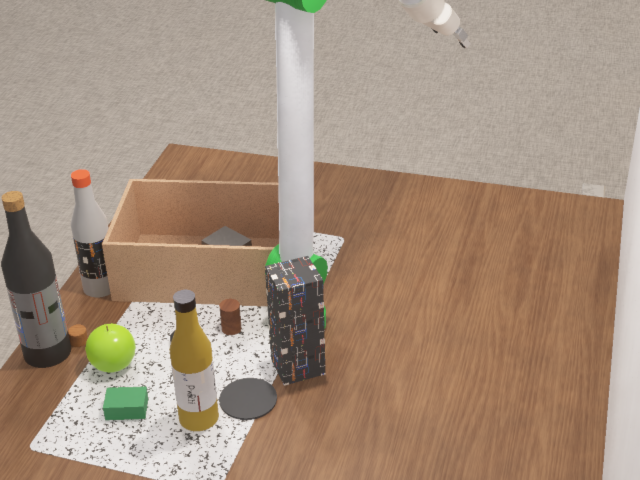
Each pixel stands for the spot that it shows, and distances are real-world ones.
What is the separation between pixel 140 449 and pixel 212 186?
1.771ft

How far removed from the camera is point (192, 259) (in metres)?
1.76

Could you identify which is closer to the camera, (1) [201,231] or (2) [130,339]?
(2) [130,339]

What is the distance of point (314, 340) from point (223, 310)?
0.18 m

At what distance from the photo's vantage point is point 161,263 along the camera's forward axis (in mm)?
1774

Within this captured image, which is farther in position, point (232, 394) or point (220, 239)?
point (220, 239)

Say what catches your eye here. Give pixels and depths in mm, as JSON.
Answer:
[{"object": "cylinder", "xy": [77, 335], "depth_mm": 1723}, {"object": "block", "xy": [125, 403], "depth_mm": 1592}]

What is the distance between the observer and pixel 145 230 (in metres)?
1.98

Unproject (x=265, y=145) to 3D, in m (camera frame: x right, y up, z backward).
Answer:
(-0.187, 0.324, -3.672)

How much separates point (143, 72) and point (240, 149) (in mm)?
720

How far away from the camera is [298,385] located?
1.65 meters

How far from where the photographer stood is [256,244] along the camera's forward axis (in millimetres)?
1950

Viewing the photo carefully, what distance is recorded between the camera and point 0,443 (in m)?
1.57

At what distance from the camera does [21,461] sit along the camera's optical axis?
153.9 centimetres

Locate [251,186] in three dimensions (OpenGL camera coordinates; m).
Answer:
(-0.122, 0.095, -1.902)

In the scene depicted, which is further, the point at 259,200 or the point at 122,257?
the point at 259,200

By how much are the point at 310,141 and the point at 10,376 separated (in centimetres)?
60.7

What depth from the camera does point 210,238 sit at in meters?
1.88
